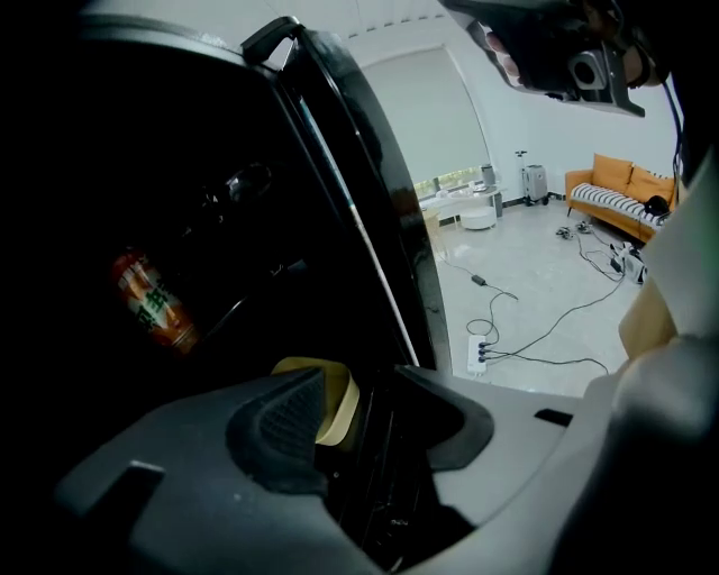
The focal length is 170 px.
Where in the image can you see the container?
[335,403]

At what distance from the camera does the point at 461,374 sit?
3.236 feet

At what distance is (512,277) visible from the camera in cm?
134.3

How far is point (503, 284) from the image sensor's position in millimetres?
1347

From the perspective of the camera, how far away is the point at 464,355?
1070 millimetres

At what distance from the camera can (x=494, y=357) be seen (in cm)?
95.0

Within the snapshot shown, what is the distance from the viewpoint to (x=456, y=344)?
3.834 feet

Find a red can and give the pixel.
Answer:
(153,303)

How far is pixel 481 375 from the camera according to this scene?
913 mm

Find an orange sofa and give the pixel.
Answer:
[611,186]

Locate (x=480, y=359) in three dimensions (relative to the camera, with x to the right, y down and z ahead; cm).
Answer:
(83.8, 48.8, 97.8)

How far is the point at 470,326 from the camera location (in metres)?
1.22
